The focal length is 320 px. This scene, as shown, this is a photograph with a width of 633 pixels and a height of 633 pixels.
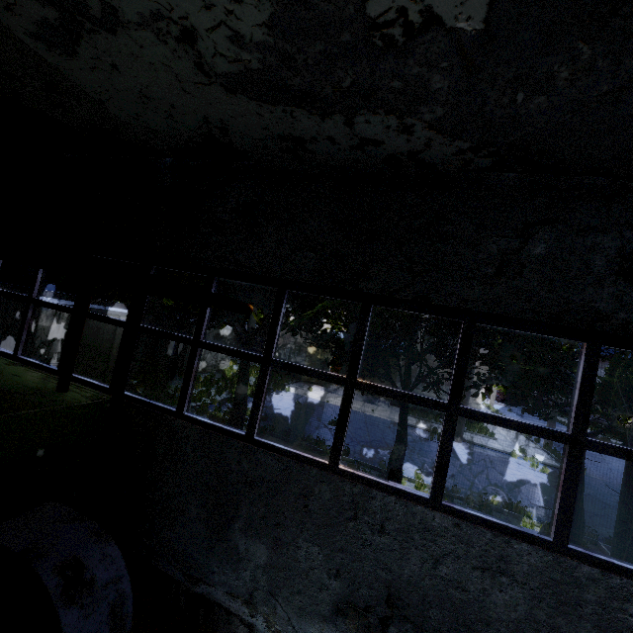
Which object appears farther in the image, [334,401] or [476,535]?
[334,401]

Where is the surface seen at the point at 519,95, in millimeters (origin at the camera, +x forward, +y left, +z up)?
(2873, -1845, 2007)

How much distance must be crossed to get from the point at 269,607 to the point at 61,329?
44.7 feet

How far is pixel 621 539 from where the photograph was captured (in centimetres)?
484

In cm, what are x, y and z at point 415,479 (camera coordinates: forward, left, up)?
(1148, -360, -590)

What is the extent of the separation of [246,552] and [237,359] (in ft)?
95.7

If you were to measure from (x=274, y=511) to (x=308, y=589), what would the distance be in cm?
103

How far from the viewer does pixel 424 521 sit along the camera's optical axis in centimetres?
386

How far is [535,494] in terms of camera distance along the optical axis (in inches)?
503

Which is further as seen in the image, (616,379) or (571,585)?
(616,379)

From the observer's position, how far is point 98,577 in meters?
2.98

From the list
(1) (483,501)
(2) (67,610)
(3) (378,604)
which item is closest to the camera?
(2) (67,610)

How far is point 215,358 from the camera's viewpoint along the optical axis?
2362cm

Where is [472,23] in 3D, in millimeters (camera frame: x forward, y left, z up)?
(2352, -1157, 2179)

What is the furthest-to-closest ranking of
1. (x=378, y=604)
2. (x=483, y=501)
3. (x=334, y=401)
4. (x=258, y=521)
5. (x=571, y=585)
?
(x=334, y=401) > (x=483, y=501) > (x=258, y=521) > (x=378, y=604) > (x=571, y=585)

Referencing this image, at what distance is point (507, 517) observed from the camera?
10148 mm

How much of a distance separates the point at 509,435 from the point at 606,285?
24.8 metres

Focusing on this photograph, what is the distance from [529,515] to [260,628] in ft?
32.9

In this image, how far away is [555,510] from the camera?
3.57 m

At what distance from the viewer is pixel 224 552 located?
4555 millimetres

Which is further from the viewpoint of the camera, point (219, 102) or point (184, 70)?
point (219, 102)

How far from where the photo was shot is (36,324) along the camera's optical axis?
12141mm

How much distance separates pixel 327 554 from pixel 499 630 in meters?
2.03
